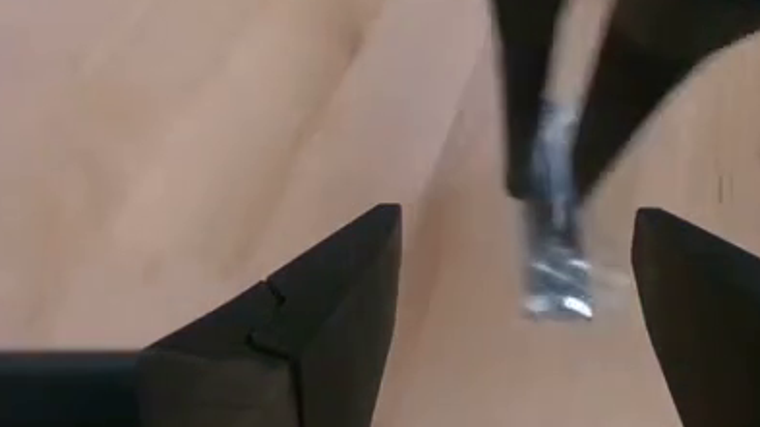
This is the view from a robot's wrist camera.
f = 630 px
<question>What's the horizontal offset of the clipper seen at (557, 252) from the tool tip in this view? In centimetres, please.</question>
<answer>1.1 cm right.</answer>
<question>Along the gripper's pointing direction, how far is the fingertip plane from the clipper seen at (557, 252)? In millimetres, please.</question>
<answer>39 mm.</answer>
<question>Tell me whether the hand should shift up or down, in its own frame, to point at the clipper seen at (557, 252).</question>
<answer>Down.</answer>
